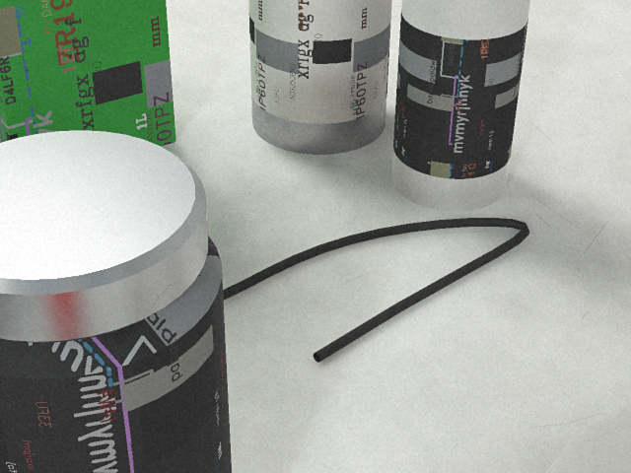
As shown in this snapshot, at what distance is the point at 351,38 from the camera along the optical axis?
0.43 metres

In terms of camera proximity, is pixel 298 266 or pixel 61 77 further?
pixel 61 77

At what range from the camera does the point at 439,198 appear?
1.387 ft

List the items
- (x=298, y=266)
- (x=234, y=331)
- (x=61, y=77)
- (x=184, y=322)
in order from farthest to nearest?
1. (x=61, y=77)
2. (x=298, y=266)
3. (x=234, y=331)
4. (x=184, y=322)

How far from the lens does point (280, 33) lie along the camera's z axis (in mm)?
433

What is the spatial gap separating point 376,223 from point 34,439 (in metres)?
0.23

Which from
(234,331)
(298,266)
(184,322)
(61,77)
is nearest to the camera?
(184,322)

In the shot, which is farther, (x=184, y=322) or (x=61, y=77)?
(x=61, y=77)

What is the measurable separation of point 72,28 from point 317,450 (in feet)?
0.64

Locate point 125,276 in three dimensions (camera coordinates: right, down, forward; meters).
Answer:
(-0.035, 0.007, 0.199)

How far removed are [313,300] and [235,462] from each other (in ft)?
0.26

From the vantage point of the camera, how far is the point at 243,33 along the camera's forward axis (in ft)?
1.84

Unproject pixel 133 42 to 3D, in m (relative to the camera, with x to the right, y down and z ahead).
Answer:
(-0.073, -0.077, 0.431)

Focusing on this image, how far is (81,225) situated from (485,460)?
159mm

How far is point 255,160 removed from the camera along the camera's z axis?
456 millimetres

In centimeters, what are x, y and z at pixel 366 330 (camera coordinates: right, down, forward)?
(1.7, 3.2, 36.1)

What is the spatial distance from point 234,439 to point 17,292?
14.0 cm

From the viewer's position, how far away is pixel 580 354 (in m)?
0.36

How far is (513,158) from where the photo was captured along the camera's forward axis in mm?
459

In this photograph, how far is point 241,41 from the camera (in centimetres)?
55.3

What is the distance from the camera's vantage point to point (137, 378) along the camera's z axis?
0.688ft

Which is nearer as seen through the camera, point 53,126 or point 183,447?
point 183,447

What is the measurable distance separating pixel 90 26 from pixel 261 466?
0.637 ft
